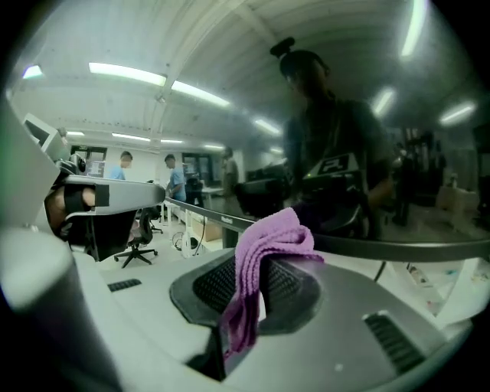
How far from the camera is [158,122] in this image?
98.48 inches

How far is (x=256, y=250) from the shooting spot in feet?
0.266

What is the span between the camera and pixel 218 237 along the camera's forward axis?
3.181 feet

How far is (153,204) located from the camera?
116 millimetres

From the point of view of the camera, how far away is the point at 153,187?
4.52 inches
